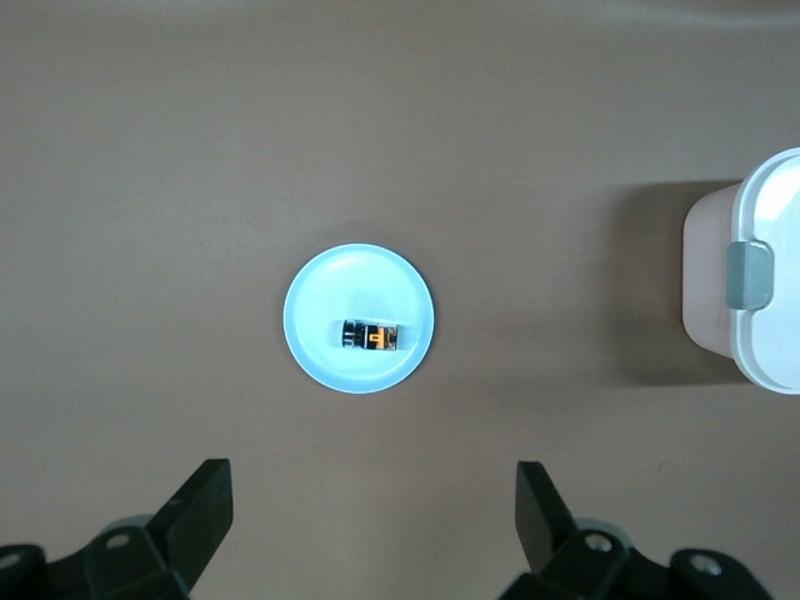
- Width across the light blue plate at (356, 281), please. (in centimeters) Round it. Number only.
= 18
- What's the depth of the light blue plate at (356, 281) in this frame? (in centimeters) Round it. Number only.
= 61
